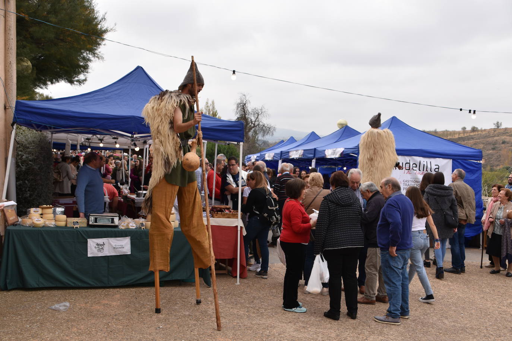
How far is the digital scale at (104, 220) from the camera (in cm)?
512.5
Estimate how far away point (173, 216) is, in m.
5.484
